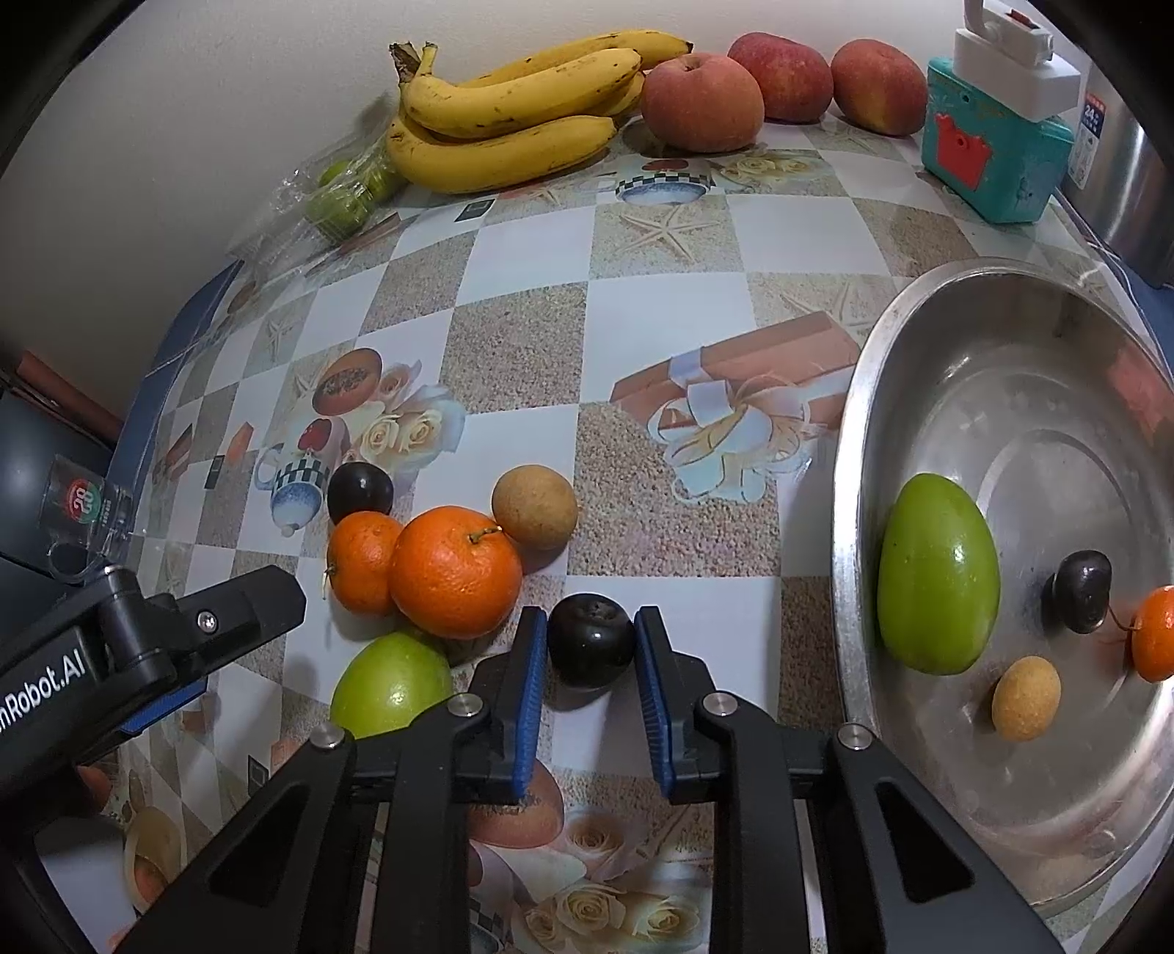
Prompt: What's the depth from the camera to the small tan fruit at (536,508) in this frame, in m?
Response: about 0.127 metres

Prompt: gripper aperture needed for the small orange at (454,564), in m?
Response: about 0.038 metres

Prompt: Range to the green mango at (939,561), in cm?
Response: about 8.3 centimetres

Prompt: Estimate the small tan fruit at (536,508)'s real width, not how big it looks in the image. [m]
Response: about 0.025 metres

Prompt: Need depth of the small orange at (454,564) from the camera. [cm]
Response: about 11.7 centimetres

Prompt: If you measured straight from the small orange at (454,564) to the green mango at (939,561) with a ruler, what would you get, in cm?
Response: about 12.5 centimetres

